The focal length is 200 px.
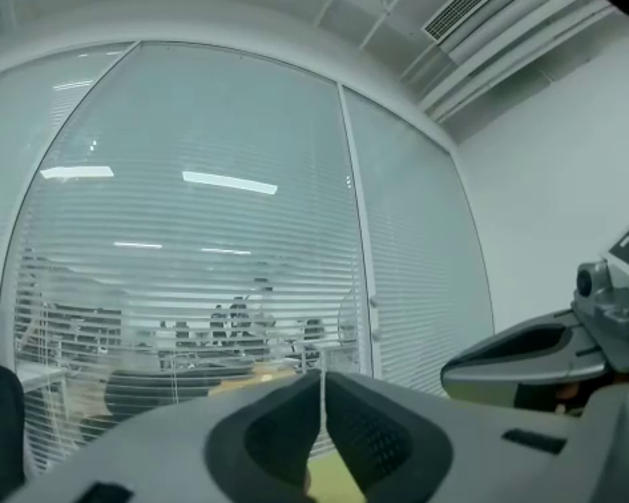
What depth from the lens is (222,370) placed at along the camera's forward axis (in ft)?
1.255

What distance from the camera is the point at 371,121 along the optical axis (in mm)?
964

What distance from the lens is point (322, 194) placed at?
0.646 m

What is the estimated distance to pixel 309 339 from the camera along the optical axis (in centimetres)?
48.3

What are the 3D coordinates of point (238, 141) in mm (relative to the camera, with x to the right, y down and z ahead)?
(-236, -349, 582)

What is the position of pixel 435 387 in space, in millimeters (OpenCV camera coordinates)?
(483, 529, 607)

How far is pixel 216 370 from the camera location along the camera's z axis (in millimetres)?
377

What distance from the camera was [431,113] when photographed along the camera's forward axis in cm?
148.5

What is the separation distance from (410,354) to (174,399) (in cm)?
70.8

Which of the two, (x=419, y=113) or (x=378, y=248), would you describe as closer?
(x=378, y=248)

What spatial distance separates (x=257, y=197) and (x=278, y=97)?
517 mm

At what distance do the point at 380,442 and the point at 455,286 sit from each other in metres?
1.037

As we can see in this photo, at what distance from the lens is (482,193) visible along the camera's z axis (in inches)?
51.13

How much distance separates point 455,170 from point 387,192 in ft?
3.313

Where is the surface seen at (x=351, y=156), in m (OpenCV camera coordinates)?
(0.145, -0.380, 0.763)

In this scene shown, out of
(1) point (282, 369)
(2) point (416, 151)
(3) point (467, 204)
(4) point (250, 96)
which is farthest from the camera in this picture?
(3) point (467, 204)

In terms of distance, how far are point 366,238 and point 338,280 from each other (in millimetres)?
180

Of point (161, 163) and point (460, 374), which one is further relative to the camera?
point (161, 163)

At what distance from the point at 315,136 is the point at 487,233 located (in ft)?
4.468

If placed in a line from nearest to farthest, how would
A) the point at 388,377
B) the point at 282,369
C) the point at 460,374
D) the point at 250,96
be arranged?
1. the point at 460,374
2. the point at 282,369
3. the point at 388,377
4. the point at 250,96

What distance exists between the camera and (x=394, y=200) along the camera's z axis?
0.807m

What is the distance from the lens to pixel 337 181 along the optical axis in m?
0.692

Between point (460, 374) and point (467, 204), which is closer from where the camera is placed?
point (460, 374)
